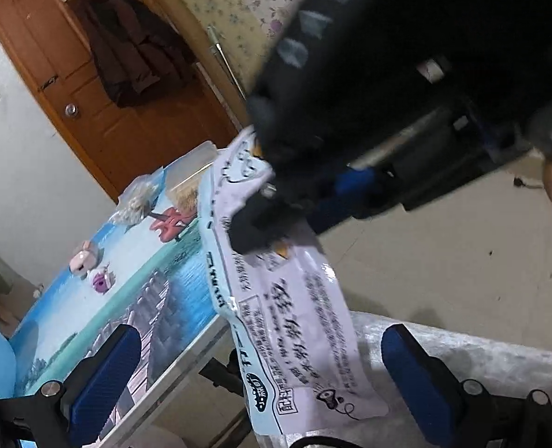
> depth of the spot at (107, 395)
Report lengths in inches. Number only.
2.8
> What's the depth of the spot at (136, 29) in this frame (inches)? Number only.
44.2
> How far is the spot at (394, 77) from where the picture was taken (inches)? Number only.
1.9
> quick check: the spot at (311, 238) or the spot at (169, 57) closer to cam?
spot at (311, 238)
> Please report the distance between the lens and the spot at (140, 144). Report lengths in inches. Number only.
59.4
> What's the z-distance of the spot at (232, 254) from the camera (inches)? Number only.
4.8
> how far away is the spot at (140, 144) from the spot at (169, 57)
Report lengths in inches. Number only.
21.2
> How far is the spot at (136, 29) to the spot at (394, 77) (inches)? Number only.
64.9
